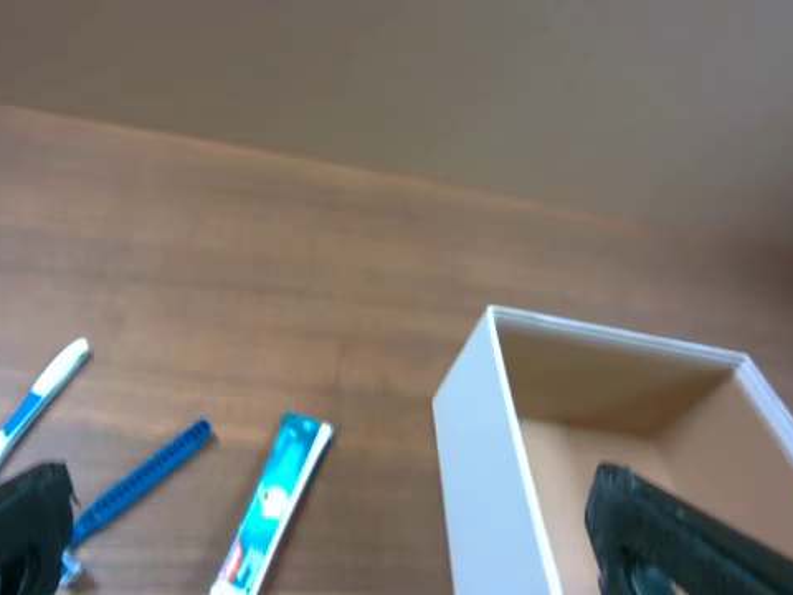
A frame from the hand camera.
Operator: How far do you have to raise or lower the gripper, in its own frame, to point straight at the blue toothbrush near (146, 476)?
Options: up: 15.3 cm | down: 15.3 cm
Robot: down: 15.3 cm
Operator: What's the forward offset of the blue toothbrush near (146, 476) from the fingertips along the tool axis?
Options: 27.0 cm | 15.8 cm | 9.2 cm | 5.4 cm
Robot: 15.8 cm
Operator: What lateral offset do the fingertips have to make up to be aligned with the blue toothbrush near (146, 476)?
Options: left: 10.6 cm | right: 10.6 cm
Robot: left: 10.6 cm
